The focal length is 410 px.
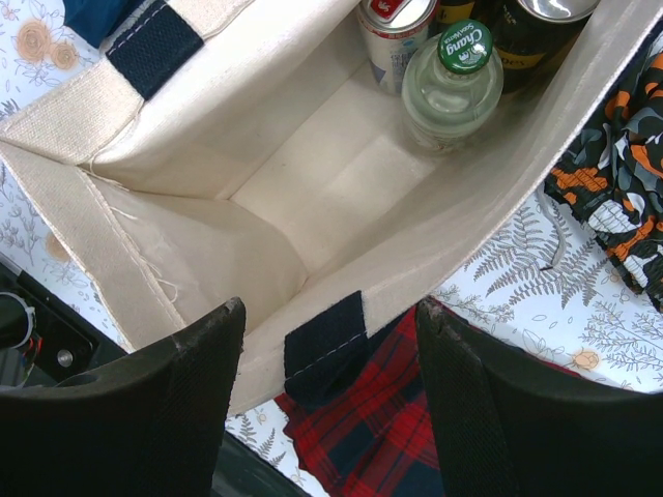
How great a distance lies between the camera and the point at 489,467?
0.078 metres

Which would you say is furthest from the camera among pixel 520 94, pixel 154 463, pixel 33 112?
pixel 520 94

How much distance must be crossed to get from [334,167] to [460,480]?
0.324m

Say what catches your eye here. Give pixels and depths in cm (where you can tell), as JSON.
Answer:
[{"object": "dark can", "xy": [539, 23], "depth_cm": 22.0}, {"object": "glass bottle", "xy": [451, 87]}, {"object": "red-and-white can", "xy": [399, 23], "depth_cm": 24.3}]

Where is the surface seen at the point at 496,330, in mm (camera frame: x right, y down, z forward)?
(153, 72, 377)

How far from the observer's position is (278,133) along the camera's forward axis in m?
0.365

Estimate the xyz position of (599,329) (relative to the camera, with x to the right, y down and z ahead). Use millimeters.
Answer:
(239, 69, 360)

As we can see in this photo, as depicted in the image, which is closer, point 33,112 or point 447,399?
point 447,399

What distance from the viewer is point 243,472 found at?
1.439 ft

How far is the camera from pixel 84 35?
402mm

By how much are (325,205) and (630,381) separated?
318mm

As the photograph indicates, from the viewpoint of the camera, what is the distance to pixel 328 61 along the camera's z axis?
0.331m

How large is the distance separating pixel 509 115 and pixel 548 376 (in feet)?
1.034

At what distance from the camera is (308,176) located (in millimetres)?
394

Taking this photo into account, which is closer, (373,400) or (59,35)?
(373,400)

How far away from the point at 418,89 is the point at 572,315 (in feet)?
0.825

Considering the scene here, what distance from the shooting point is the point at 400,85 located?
0.339 m

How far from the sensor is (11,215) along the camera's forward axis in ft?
1.514
